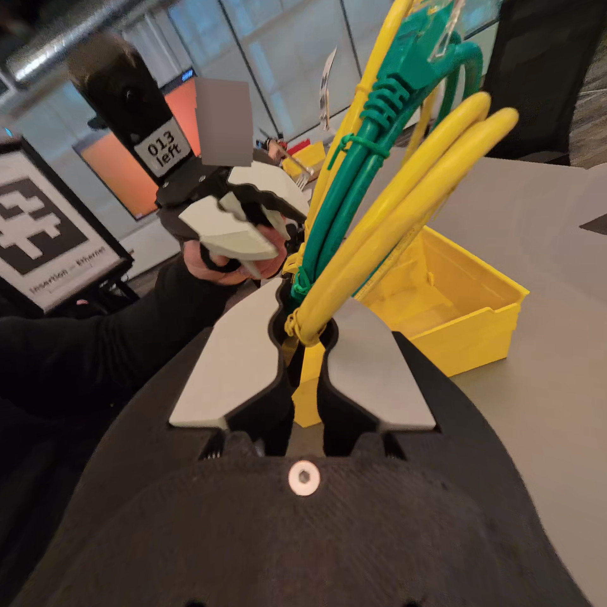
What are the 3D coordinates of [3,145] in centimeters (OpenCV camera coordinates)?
(-59.5, -31.3, 50.4)

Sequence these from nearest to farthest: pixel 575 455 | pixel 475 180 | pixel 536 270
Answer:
pixel 575 455
pixel 536 270
pixel 475 180

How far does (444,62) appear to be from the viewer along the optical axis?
2.62 inches

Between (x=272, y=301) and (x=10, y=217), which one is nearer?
(x=272, y=301)

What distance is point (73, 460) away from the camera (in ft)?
1.02

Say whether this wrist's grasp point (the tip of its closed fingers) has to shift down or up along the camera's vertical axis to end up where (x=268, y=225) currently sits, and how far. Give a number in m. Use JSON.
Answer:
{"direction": "up", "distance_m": 0.055}

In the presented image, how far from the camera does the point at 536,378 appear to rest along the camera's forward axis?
268mm

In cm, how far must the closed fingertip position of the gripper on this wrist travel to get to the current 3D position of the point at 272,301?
4.0

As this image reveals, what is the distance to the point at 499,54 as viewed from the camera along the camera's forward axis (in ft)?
3.09

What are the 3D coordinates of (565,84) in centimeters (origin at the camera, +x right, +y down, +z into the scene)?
(75.1, -62.9, 73.1)

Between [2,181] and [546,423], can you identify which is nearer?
[546,423]

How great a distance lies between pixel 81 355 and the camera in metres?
0.35

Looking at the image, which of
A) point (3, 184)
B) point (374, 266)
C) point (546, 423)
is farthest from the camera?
point (3, 184)

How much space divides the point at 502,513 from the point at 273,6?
5369 mm

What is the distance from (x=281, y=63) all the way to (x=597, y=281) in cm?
502.2

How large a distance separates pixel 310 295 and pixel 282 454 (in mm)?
313

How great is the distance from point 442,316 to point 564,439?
0.18 m

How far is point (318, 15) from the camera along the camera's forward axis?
3579 mm

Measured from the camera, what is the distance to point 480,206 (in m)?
0.56

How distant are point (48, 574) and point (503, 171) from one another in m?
0.88

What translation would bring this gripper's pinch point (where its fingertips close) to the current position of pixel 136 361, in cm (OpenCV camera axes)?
(-24.9, 9.6, 23.6)

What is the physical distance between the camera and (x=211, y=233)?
163mm

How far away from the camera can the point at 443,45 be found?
0.07 metres

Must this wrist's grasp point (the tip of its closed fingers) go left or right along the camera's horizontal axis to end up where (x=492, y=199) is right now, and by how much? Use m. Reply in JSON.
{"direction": "right", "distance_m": 0.414}

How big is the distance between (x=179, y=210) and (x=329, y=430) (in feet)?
0.95

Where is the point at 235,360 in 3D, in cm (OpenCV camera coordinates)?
(-2.1, 1.8, 7.9)

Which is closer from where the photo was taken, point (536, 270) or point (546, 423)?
point (546, 423)
